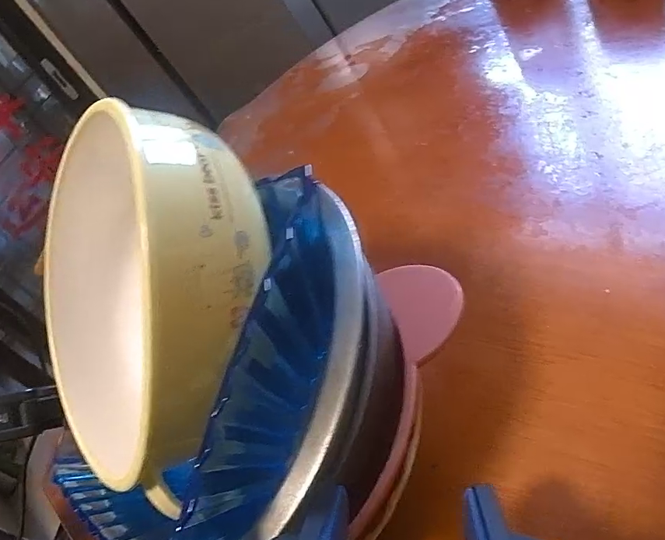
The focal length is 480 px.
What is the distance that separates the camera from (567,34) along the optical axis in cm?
33.2

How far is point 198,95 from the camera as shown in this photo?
4.043 feet

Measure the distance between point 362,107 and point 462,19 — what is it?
0.18 meters

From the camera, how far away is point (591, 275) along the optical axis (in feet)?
0.56

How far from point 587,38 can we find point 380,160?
201 millimetres

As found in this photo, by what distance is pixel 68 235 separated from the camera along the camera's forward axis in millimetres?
168

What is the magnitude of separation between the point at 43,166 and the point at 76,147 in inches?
63.93

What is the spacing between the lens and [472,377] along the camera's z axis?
17.0 cm

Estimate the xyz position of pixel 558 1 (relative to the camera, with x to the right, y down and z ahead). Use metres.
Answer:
(0.209, -0.289, 0.396)

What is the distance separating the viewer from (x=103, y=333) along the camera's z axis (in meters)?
0.17

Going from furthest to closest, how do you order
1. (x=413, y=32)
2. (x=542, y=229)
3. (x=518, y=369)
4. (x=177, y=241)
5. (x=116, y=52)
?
1. (x=116, y=52)
2. (x=413, y=32)
3. (x=542, y=229)
4. (x=518, y=369)
5. (x=177, y=241)

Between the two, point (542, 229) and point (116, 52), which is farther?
point (116, 52)

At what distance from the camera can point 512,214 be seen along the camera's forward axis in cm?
21.7

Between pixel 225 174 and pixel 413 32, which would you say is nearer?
pixel 225 174

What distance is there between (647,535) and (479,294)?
11.8 centimetres

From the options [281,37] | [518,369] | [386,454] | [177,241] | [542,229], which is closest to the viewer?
[177,241]

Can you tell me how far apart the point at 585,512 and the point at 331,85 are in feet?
1.49

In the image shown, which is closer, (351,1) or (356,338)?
(356,338)

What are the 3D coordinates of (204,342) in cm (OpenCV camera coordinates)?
(-2.9, 1.6, 10.6)

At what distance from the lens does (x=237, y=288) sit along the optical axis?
0.367 feet

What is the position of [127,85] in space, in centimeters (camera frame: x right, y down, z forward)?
(-65.7, -60.8, 135.3)

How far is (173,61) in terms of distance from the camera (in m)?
1.16

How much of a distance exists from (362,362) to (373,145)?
246mm
